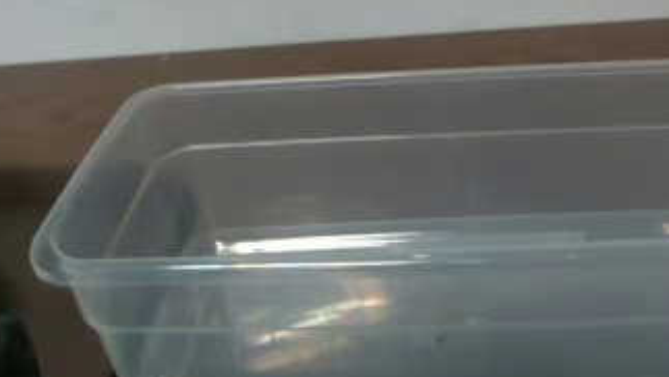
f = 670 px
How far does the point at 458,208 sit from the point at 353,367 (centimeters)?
14.1 cm
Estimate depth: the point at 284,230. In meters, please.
0.378 m
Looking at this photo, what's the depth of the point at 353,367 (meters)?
0.251 m
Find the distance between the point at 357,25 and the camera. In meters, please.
0.623 m
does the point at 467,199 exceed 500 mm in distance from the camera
no
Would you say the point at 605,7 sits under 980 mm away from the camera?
yes
